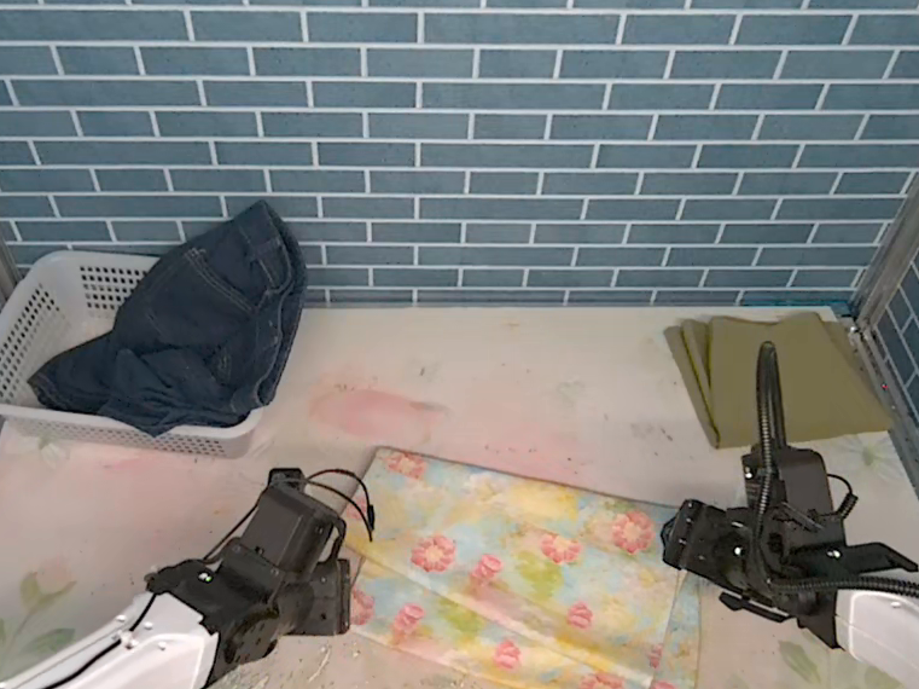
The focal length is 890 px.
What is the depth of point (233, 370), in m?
1.098
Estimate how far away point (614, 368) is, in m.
1.184
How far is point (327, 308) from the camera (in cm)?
129.0
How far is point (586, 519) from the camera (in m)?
0.999
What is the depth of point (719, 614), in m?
0.952
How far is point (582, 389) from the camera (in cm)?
115.7
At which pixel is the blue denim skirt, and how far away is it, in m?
(211, 326), 1.165 m
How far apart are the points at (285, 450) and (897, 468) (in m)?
0.750
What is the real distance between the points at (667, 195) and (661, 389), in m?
0.250
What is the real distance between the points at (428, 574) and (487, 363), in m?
0.334
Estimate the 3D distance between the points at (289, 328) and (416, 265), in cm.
26.0
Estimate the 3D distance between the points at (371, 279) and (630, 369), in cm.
37.8
